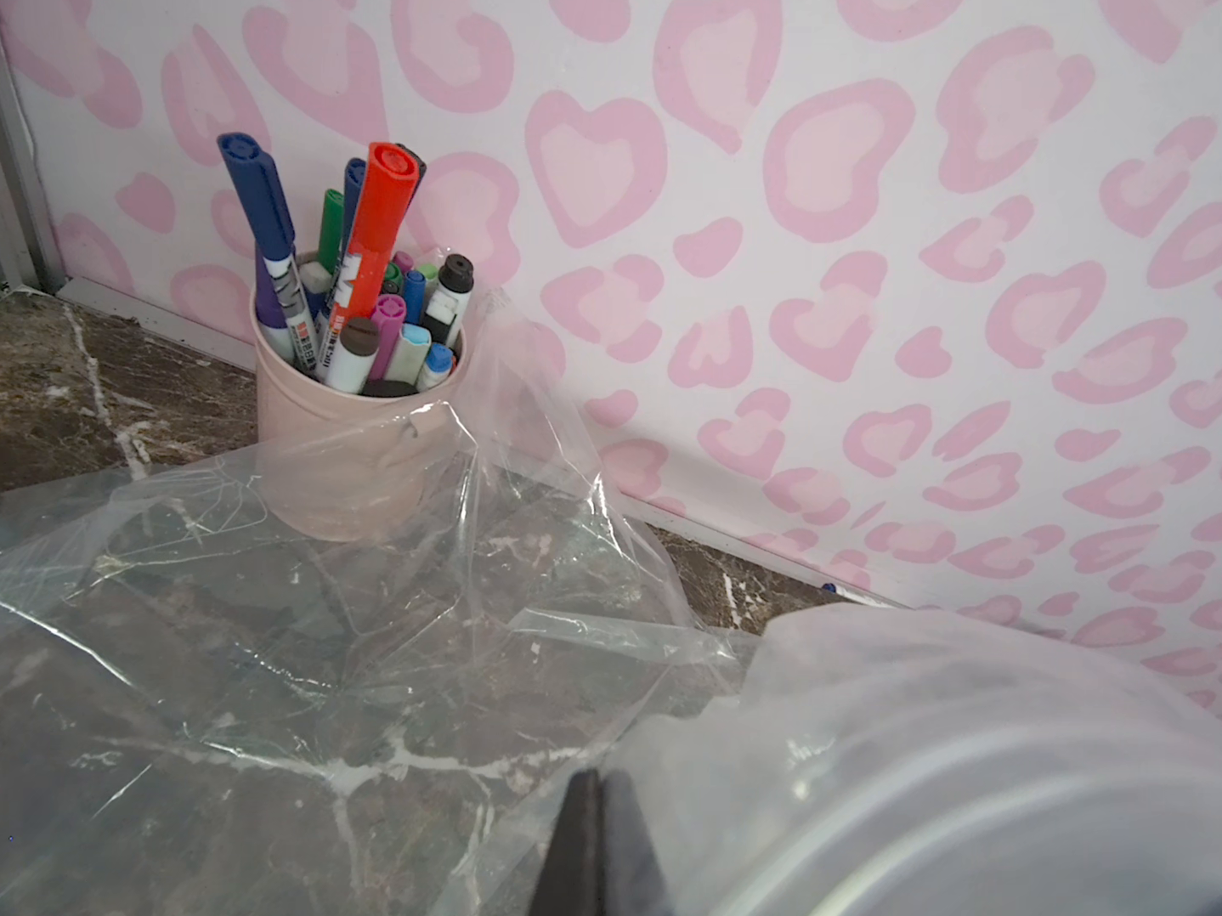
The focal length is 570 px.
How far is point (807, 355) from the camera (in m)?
0.364
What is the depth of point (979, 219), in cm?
30.1
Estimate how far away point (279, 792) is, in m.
0.252
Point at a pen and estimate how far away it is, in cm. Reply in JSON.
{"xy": [250, 165], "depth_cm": 18.2}
